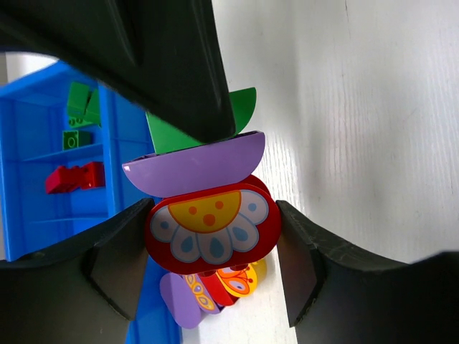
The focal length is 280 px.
Q: A point one quarter of the way from the purple block at (203,168) toward the green block at (74,139) lies on which side of the purple block at (203,168), right or left?
A: Left
Q: If the photo were mistakenly rotated 180 degrees and then flipped left-to-right, which side of centre would the green block at (74,139) be on, left or right?
A: Left
